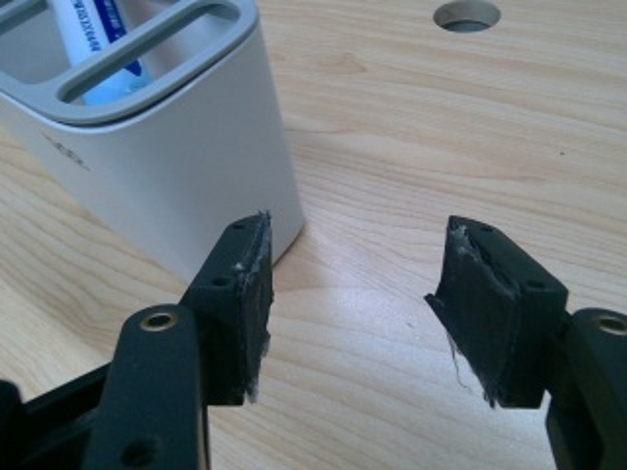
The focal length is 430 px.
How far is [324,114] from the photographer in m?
0.279

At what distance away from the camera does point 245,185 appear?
165 millimetres

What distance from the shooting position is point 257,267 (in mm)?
88

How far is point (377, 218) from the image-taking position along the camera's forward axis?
0.730ft

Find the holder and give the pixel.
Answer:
(151,147)

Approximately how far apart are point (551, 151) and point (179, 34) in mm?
197

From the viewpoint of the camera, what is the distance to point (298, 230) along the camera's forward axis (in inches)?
8.47

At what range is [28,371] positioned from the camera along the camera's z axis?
0.667 feet

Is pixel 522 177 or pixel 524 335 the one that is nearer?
pixel 524 335

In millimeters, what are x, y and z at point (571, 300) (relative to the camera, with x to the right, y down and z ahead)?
(111, 28, 181)

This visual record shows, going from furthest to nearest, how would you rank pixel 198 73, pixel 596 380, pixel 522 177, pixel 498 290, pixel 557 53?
pixel 557 53 → pixel 522 177 → pixel 198 73 → pixel 498 290 → pixel 596 380

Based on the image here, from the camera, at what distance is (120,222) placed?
0.645 ft

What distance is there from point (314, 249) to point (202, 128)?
99 mm

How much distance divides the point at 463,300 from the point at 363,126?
0.191 metres

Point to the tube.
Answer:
(93, 49)

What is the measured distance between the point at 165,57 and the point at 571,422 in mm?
175

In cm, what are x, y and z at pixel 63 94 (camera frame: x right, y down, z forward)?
(-7.5, -4.2, 12.9)

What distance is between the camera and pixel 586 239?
19.6cm
